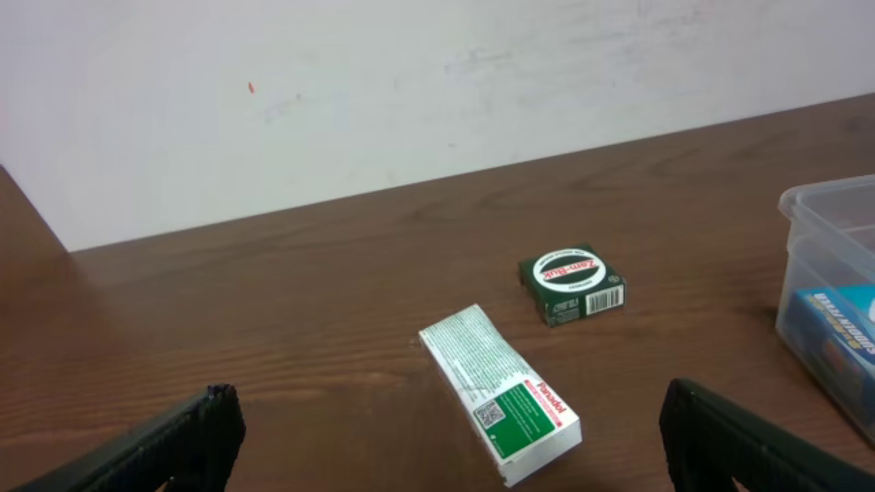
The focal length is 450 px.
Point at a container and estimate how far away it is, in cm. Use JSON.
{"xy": [827, 298], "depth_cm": 25.0}
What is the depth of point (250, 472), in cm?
28.1
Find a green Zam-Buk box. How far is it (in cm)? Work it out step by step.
Pixel: (576, 286)
Edges: (533, 295), (614, 270)
Apparent span = √((614 - 533)² + (295 - 270)²) = 85 px
Real span ≈ 6.5 cm
Depth = focal length · real span / apparent span = 450 · 6.5 / 85 = 34.4 cm
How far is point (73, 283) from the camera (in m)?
0.561
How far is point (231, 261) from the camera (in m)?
0.529
